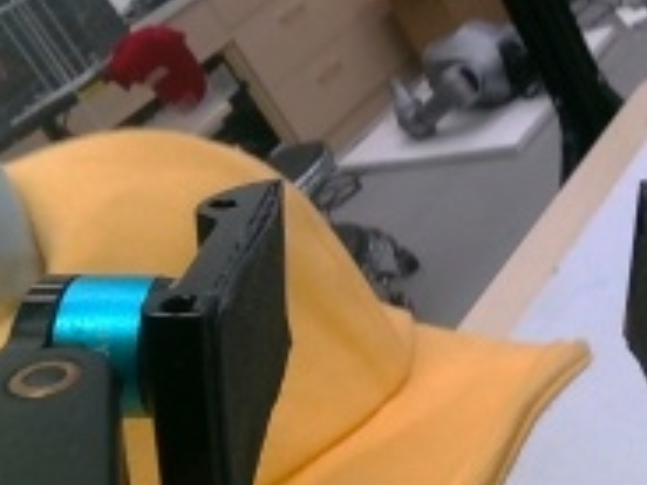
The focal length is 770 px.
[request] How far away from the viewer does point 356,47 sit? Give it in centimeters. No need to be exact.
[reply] Close to 314 centimeters.
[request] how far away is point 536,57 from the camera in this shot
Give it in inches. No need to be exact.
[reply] I'd say 56 inches.
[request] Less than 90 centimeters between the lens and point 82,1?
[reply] No
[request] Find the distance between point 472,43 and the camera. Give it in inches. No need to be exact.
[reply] Roughly 94 inches from the viewpoint.
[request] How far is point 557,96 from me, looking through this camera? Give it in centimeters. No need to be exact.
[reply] I'd estimate 144 centimeters.
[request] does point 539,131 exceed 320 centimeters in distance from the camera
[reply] No
